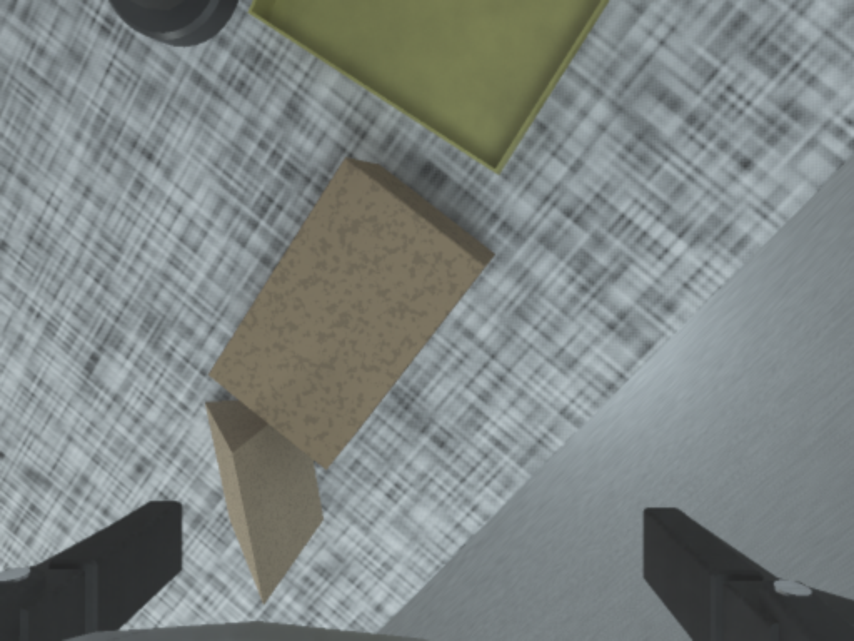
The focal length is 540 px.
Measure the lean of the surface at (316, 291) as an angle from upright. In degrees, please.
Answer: 90 degrees
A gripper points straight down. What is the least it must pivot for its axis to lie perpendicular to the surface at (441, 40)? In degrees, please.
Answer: 0 degrees
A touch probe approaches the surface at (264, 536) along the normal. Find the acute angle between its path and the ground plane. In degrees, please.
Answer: 0 degrees
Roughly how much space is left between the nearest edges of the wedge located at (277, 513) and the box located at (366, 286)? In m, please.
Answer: 0.009 m
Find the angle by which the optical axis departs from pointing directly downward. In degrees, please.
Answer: 17 degrees
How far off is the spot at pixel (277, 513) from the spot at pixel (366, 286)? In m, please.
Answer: 0.161 m
